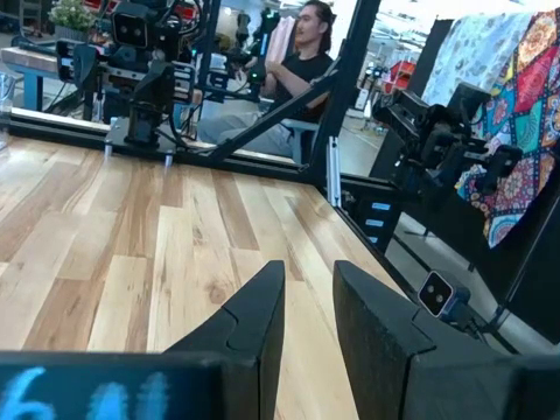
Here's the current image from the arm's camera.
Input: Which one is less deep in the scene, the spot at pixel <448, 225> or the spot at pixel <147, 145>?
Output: The spot at pixel <147, 145>
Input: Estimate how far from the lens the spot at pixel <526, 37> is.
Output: 2.44 m
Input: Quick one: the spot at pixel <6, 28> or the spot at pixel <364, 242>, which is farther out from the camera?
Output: The spot at pixel <6, 28>
